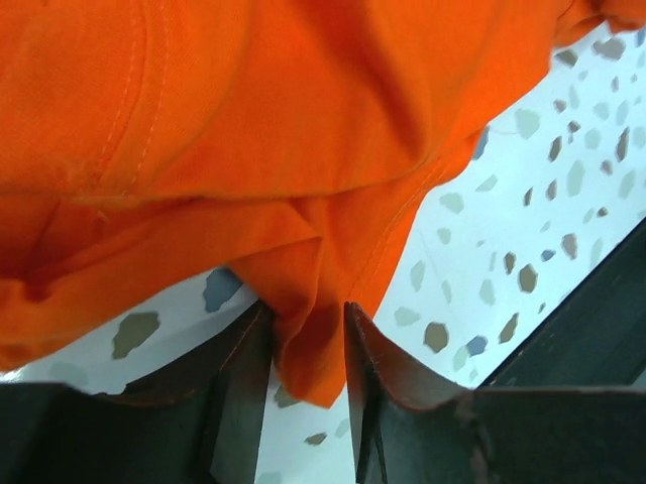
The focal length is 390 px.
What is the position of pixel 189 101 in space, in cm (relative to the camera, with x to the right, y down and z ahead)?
(-3.1, -3.2, 8.7)

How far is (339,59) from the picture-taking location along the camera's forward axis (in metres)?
0.116

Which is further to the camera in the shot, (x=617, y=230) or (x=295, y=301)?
(x=617, y=230)

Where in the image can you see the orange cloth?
[302, 343]

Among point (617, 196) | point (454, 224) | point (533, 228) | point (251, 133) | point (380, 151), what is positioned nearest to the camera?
point (251, 133)

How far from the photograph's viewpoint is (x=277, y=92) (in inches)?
4.29

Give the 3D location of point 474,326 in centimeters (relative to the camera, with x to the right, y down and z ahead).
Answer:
(7.8, 4.4, 21.1)

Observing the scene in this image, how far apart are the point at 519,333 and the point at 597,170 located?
0.111 meters

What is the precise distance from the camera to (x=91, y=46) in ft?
0.260

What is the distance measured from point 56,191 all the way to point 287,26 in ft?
0.239

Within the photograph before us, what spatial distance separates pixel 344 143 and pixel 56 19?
0.251 ft

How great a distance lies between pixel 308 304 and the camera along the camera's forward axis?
0.434ft

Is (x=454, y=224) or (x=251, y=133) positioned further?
(x=454, y=224)

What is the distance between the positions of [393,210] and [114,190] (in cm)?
10.0

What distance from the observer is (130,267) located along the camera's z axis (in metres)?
0.099

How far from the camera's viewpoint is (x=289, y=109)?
112 mm

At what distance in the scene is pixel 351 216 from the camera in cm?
14.9

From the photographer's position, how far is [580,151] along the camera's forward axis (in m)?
0.227
